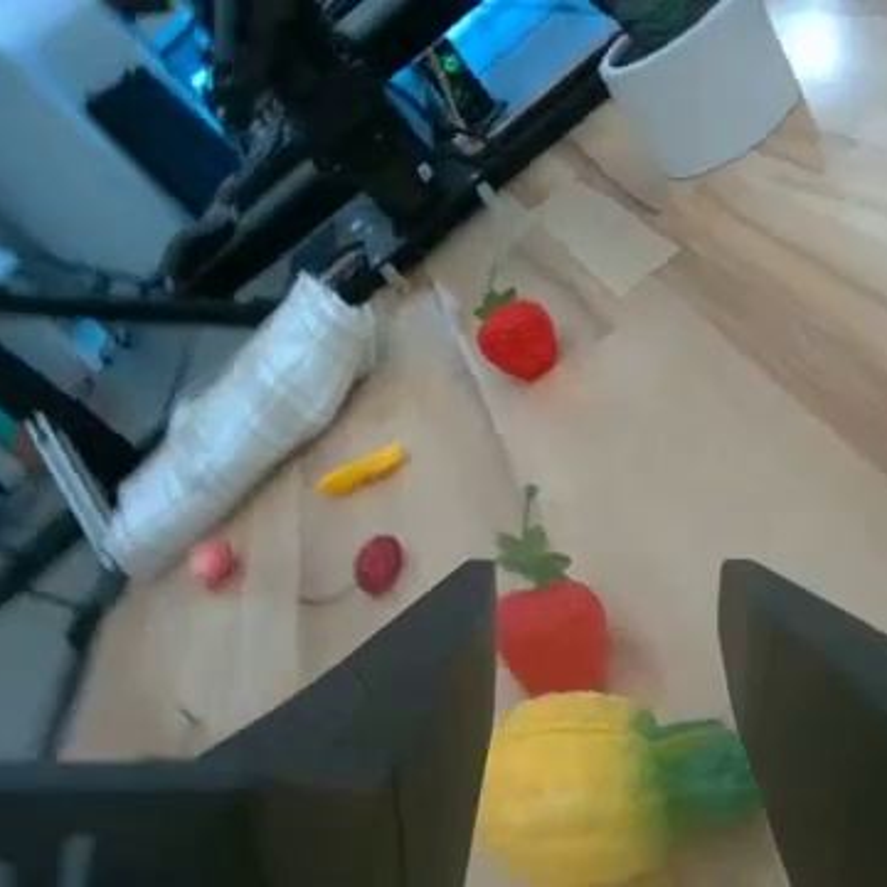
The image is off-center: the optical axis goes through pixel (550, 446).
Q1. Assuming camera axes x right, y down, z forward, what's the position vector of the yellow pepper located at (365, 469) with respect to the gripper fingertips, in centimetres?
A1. (-11.3, -0.5, 35.7)

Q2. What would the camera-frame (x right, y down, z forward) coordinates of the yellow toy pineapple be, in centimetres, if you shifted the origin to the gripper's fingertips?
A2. (0.6, 6.5, 8.6)

